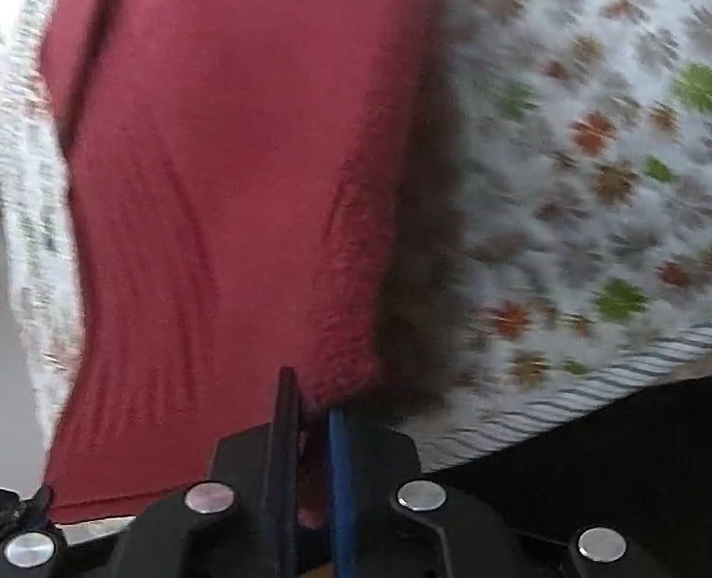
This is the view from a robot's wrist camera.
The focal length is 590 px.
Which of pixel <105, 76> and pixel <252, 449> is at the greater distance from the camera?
Pixel <105, 76>.
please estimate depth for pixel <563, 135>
About 6.4 in.
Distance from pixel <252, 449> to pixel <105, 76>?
About 16.3 in.
